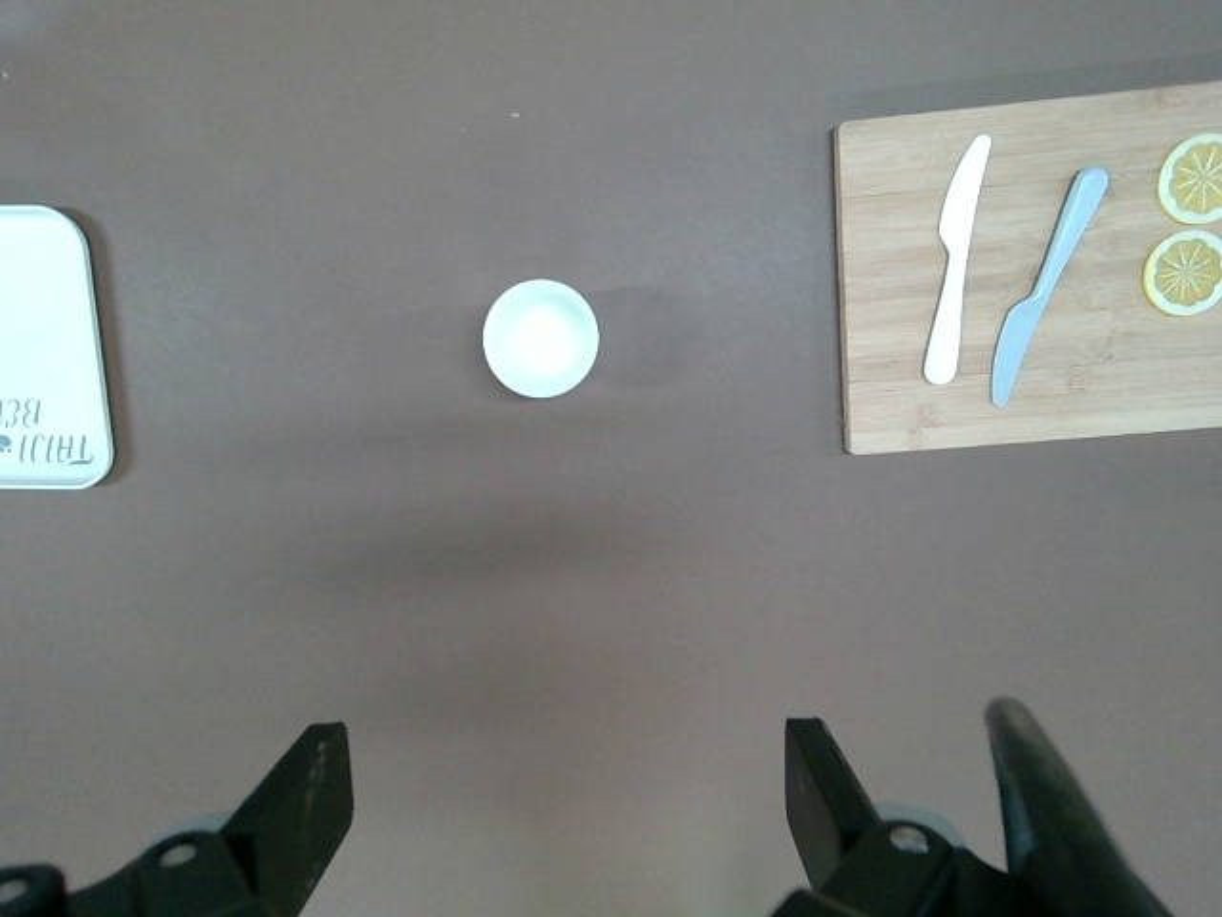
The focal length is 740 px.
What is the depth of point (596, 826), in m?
0.636
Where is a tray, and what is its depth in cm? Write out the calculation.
Location: (48, 346)
Endpoints: (58, 211), (58, 490)
Size in pixels = 490 - 211 = 279 px
True size ~ 22.1 cm
Depth = focal length * true size / size in pixels = 740 * 22.1 / 279 = 58.6 cm
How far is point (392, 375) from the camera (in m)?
0.575
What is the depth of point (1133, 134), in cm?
50.4
